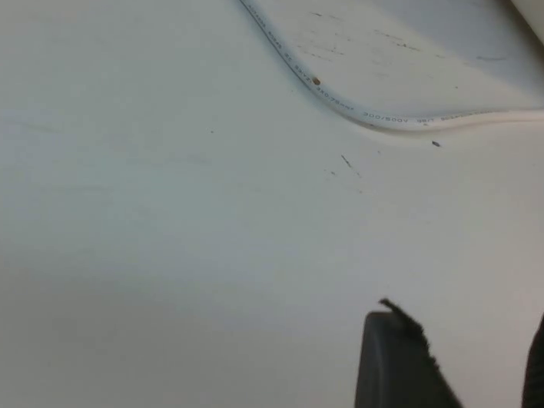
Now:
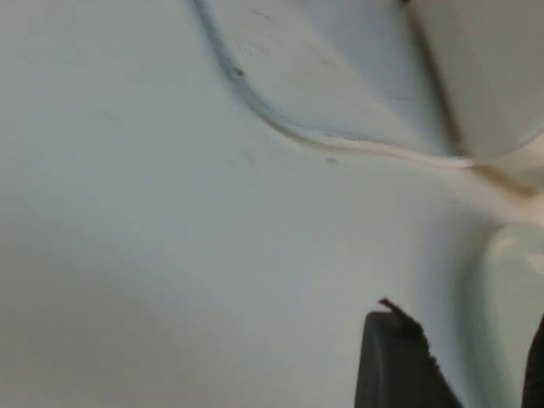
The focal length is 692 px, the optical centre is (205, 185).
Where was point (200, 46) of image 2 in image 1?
[270, 66]
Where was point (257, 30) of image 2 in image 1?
[324, 33]
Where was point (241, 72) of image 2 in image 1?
[317, 80]
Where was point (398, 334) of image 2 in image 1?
on the gripper
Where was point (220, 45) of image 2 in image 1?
[289, 59]
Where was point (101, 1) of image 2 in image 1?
[163, 51]
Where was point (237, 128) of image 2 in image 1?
[326, 137]
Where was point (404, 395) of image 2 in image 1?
on the gripper
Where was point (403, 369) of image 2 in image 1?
on the gripper
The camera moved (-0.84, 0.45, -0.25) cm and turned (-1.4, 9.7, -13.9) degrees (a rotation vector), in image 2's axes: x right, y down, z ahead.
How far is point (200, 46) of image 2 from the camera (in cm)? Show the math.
Same point in image 1: (270, 66)
Lens distortion: small
With the camera's turn undone = (270, 66) rotated by (1.4, -9.7, 13.9) degrees = (182, 54)
Disparity in x = 182 - 200 = -18 px
Pixels from centre = 182 - 205 = -23 px
Depth = (focal length * move right - pixels from centre * move ahead) / disparity = (692 * (-0.84) - (-23) * (-0.25)) / (-18) = (-581.28 - 5.75) / (-18) = -587.03 / (-18) = 32.6 cm
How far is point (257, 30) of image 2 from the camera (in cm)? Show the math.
Same point in image 1: (324, 33)
Lens distortion: small
With the camera's turn undone = (324, 33) rotated by (1.4, -9.7, 13.9) degrees = (242, 37)
Disparity in x = 242 - 257 = -15 px
Pixels from centre = 242 - 205 = 37 px
Depth = (focal length * move right - pixels from centre * move ahead) / disparity = (692 * (-0.84) - 37 * (-0.25)) / (-15) = (-581.28 - (-9.25)) / (-15) = -572.03 / (-15) = 38.1 cm
